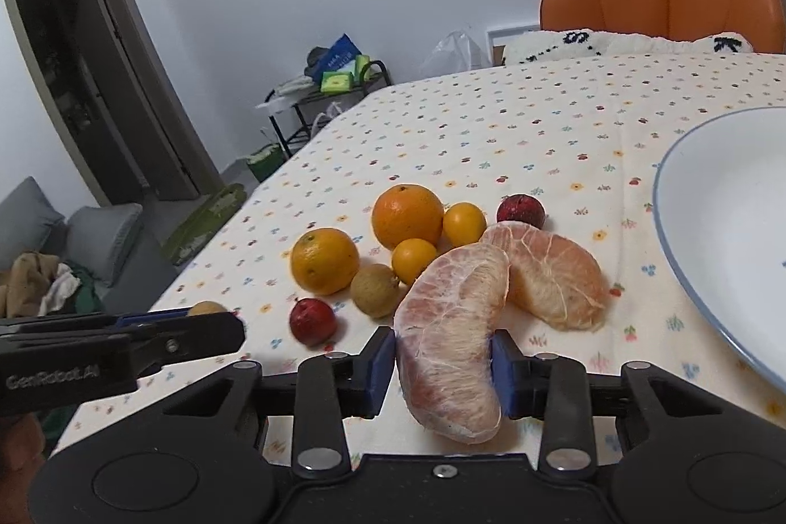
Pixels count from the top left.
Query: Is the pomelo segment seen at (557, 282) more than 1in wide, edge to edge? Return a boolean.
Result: True
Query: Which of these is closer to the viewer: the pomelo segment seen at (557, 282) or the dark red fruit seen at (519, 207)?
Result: The closer one is the pomelo segment.
